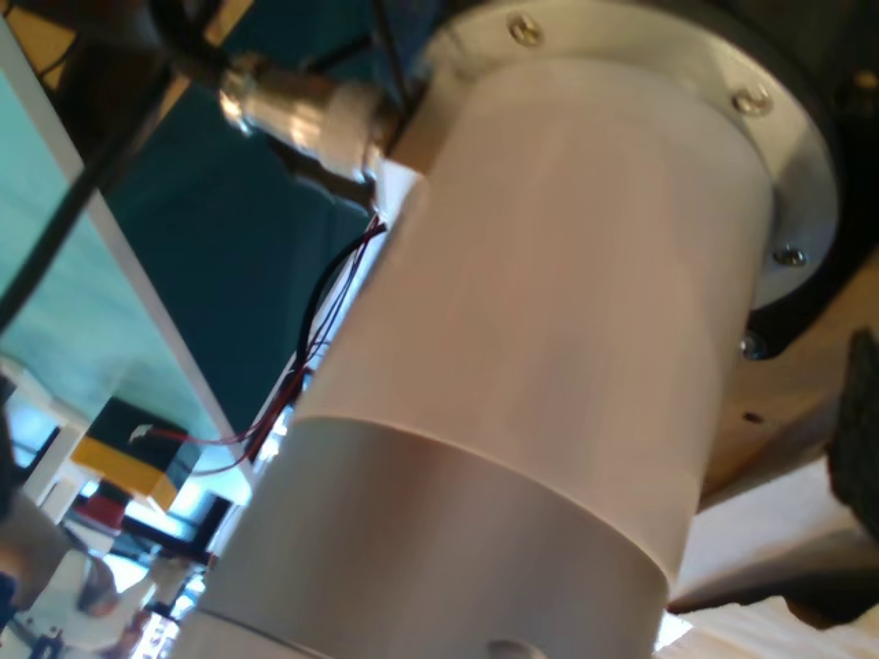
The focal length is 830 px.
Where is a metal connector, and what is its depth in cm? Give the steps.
Pixel: (339, 124)
Opposite edges: (291, 147), (319, 77)
Size in pixels = √((319 - 291)² + (147 - 77)²) = 75 px
Physical size ≈ 2.0 cm
Distance = focal length × physical size / size in pixels = 830 × 2.0 / 75 = 22.1 cm
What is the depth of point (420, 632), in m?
0.135
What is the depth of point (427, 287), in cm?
17.1
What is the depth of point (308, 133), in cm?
22.1
